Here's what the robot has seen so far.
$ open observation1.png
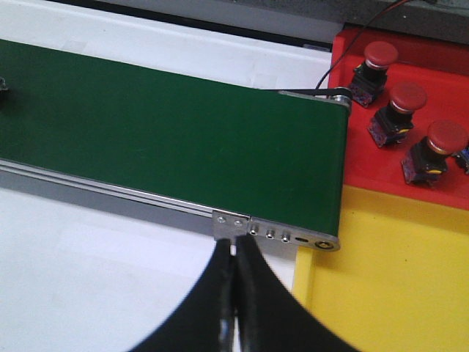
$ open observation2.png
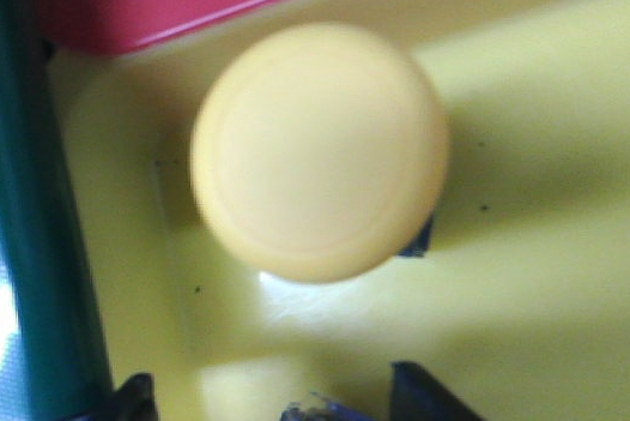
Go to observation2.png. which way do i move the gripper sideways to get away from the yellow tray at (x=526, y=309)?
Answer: Left
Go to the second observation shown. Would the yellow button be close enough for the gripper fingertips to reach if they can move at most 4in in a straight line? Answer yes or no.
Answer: Yes
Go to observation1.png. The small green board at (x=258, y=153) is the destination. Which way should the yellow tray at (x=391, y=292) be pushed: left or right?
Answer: Left
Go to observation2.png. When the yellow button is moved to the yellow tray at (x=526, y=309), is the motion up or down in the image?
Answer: Down
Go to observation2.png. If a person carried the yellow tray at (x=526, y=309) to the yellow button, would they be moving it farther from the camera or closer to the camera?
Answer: Closer
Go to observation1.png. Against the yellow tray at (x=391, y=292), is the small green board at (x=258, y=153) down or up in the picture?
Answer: Up
